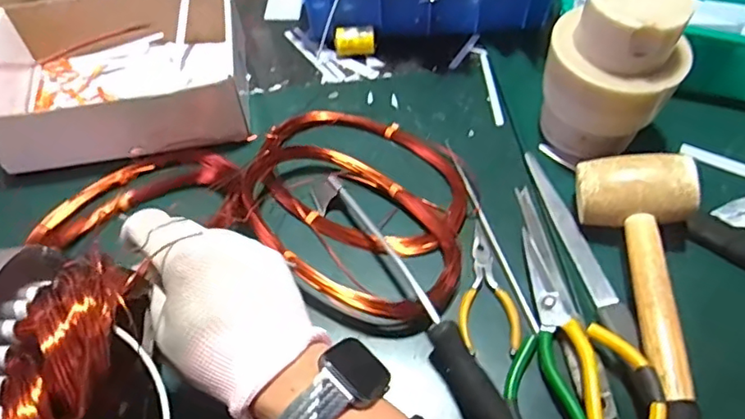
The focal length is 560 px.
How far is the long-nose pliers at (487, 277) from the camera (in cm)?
46.3
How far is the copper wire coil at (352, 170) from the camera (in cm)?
50.7
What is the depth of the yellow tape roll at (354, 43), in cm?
64.3
